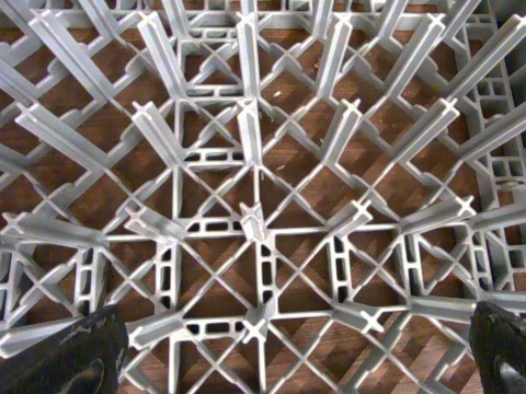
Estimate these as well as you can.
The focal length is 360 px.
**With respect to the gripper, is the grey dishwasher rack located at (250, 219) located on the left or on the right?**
Left.

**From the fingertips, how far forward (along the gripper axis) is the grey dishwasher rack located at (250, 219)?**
7.9 centimeters.

